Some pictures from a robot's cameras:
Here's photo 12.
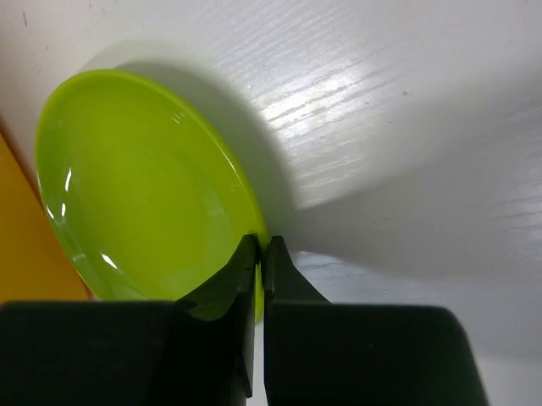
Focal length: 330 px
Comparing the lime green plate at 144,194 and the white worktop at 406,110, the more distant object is the lime green plate.
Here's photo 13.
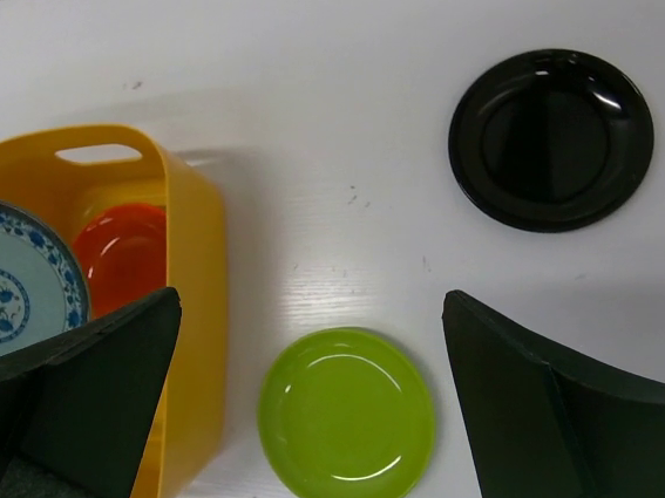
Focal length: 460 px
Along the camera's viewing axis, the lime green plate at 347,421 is 39.1 cm out.
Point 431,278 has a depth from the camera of 39.1 cm.
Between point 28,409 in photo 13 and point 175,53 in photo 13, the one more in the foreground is point 28,409 in photo 13.
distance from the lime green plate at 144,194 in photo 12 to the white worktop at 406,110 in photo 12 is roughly 12.8 cm
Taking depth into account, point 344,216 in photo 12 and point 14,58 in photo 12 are 19.3 cm apart.
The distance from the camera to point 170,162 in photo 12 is 15.1 cm.
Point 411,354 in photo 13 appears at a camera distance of 38.9 cm.
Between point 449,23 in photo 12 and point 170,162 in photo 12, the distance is 11.8 cm.
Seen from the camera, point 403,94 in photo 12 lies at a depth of 10.5 cm.
